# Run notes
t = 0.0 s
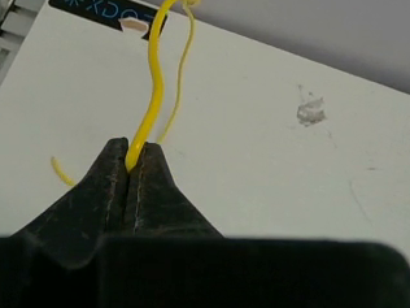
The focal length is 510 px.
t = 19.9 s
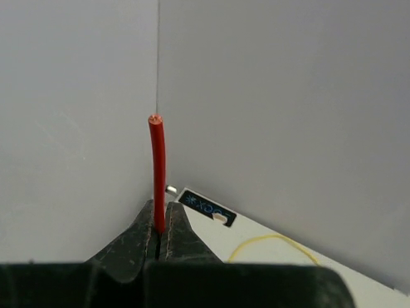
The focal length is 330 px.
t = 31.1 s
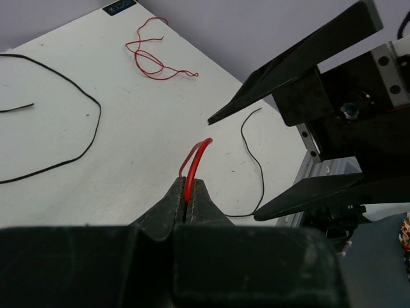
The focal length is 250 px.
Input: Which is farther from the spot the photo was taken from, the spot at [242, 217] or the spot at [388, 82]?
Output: The spot at [242, 217]
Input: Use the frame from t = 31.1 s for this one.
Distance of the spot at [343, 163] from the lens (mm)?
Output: About 762mm
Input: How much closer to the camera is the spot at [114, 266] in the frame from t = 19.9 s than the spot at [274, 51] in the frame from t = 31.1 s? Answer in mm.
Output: 610mm
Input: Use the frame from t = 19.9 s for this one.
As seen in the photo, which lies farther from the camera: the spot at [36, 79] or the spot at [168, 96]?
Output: The spot at [168, 96]
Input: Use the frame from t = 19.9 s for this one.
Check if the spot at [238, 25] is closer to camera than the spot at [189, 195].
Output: Yes
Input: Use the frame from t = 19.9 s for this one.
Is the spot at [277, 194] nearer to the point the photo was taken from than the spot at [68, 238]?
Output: No
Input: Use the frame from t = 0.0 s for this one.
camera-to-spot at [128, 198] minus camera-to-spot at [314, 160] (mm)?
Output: About -355mm
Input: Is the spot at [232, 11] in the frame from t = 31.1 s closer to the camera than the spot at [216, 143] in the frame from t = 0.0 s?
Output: No
